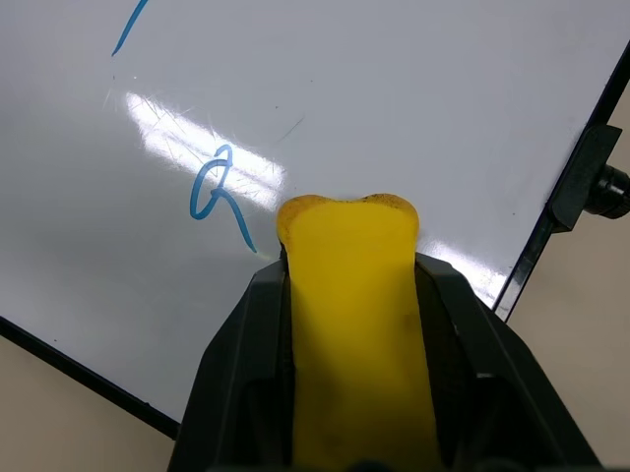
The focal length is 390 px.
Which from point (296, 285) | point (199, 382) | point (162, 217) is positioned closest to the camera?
point (199, 382)

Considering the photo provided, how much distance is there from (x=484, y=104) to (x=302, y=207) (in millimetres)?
68

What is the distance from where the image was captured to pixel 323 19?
0.12m

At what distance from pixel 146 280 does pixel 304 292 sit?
0.184 feet

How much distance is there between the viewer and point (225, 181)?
121mm

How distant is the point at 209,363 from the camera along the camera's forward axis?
0.07 meters

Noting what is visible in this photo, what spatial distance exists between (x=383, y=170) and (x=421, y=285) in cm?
4.5

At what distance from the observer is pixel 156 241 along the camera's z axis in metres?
0.12

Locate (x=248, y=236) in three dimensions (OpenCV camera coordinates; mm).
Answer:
(-19, 0, 119)

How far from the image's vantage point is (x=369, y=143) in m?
0.12

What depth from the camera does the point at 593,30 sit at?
11.7 centimetres

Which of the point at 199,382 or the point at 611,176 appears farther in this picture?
the point at 611,176

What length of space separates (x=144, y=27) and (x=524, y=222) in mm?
135

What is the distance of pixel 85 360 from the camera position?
11.0 centimetres

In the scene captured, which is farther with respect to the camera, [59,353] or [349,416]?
[59,353]

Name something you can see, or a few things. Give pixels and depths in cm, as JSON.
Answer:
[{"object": "eraser", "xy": [355, 324], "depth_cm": 8.4}]

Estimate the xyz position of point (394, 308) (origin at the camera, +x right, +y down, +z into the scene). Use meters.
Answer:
(0.019, 0.016, 0.087)

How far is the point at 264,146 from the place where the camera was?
0.398ft
